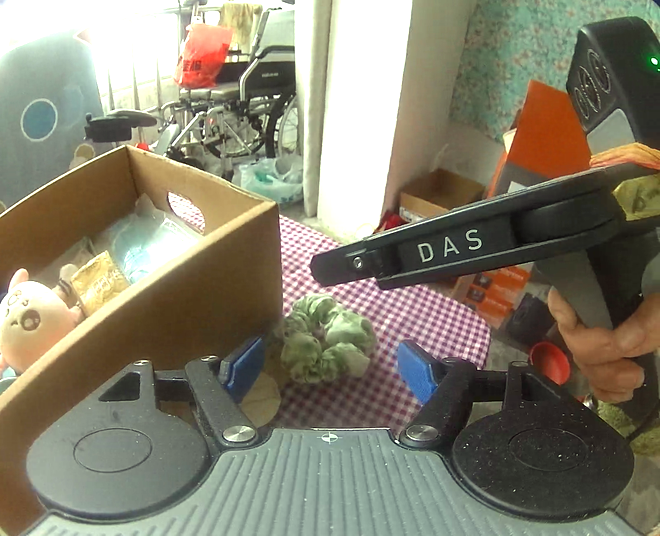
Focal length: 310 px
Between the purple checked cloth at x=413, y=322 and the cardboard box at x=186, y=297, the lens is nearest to the cardboard box.
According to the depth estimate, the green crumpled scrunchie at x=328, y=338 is 0.22 m from the camera.
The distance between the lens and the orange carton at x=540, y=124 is 0.42 m.
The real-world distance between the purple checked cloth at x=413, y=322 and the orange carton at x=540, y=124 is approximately 0.46 m.
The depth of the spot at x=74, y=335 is 0.11 m.
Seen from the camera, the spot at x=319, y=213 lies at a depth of 1.20 m.
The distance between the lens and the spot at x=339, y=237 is 1.14 m.
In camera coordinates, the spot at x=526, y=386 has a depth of 0.08 m.
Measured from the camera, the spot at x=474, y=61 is 0.94 m away.
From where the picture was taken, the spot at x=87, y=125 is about 0.79 m away.
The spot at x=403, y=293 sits 0.31 m from the camera.
